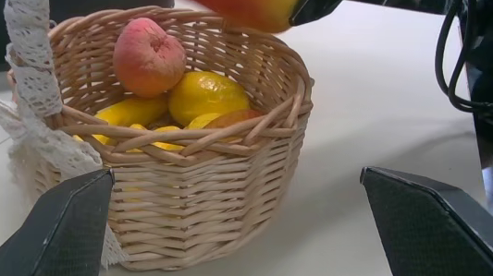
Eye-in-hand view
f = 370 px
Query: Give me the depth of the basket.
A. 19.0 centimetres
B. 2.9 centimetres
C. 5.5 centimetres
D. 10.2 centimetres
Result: A
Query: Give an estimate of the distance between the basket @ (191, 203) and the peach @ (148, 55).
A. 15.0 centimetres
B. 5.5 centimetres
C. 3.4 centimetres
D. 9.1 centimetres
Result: A
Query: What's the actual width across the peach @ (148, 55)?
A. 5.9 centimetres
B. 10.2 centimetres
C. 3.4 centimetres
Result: A
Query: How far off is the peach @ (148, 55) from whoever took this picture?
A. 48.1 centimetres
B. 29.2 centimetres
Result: B
